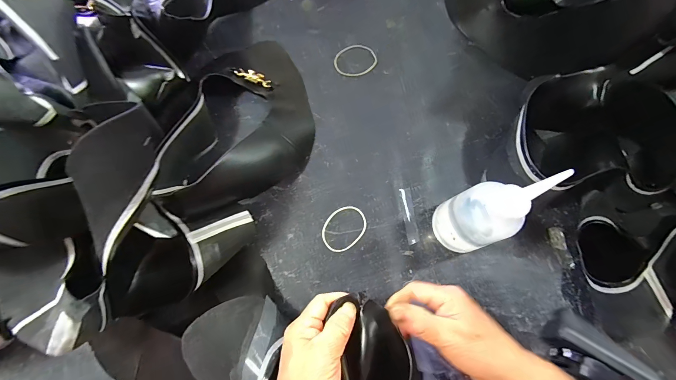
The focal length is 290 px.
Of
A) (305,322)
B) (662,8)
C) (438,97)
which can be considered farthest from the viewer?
(438,97)

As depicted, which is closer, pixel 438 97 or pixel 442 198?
pixel 442 198

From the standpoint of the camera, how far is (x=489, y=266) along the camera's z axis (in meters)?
0.342

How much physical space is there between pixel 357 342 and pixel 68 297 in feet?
0.756

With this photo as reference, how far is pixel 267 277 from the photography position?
33.2 centimetres

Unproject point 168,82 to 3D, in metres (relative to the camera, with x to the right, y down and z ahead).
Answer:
(-0.192, -0.122, 0.323)

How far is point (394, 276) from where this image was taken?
334 millimetres

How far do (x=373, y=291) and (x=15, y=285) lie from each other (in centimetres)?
33.5

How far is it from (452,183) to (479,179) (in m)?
0.035

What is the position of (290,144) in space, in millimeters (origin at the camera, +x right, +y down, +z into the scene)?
(-60, -57, 362)

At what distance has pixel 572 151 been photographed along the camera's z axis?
360 mm

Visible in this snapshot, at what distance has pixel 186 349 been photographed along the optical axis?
27.2 centimetres

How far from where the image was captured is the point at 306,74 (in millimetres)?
415

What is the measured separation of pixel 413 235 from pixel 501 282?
11.4 centimetres

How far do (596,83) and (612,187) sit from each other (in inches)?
4.96

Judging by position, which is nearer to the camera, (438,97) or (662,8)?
(662,8)

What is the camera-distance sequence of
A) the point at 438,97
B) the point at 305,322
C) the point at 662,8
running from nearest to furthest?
1. the point at 305,322
2. the point at 662,8
3. the point at 438,97

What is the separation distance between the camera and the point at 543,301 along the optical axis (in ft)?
1.082

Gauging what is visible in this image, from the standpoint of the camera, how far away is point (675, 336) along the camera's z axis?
0.316 m

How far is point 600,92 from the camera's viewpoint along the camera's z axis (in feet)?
1.038

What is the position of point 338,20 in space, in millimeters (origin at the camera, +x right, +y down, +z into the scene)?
(1, -266, 448)

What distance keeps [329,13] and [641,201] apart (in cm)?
48.5
